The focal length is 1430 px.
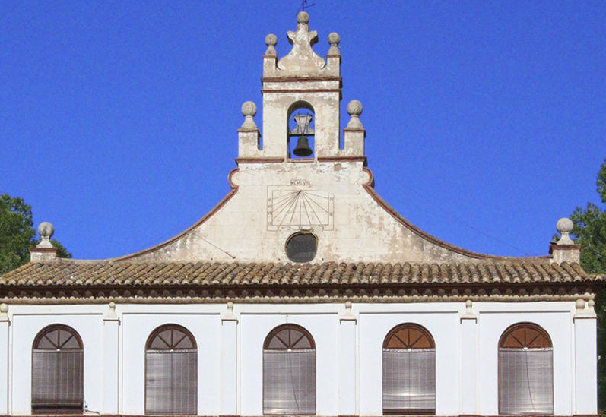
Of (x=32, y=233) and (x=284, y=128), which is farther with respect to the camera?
(x=32, y=233)

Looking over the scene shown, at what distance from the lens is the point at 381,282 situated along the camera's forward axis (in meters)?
35.1

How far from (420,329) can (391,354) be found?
0.95 m

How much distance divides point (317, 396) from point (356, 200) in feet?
17.1

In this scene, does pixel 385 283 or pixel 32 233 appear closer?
pixel 385 283

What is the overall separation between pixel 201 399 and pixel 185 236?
4.39 meters

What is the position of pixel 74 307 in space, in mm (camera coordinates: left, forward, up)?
(5743, 36084, -2489)

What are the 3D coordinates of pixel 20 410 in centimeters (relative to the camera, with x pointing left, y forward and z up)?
(705, 3580, -505)

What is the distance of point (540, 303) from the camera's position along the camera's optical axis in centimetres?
3521

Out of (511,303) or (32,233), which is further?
(32,233)

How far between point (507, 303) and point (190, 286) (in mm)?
7831

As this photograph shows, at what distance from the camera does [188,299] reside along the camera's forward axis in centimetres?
3583

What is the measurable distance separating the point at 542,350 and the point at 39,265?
42.7 feet

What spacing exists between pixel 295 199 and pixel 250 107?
277 centimetres

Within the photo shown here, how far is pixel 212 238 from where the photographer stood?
122ft

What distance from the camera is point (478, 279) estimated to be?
3523 centimetres

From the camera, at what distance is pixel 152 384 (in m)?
35.8

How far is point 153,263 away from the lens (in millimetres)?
37097

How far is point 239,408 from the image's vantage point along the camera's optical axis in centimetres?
3541

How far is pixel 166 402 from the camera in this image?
35642mm

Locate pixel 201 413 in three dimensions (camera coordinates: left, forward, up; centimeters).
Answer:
(252, 3546, -508)
